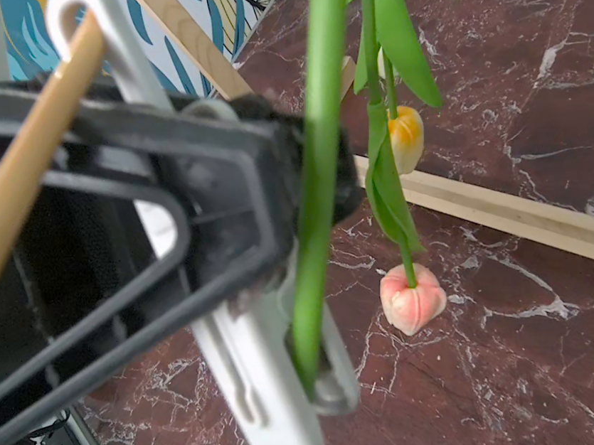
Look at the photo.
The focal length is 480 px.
Of point (250, 256) and point (231, 27), nearest the camera position is point (250, 256).
Of point (386, 355) and point (82, 5), nearest the camera position is point (82, 5).
Of point (541, 276) and point (321, 183), nearest the camera position is point (321, 183).
The actual distance between point (321, 183) and point (541, 276) is close to 0.351m.
The distance between the lens and point (164, 410) is 0.507m.
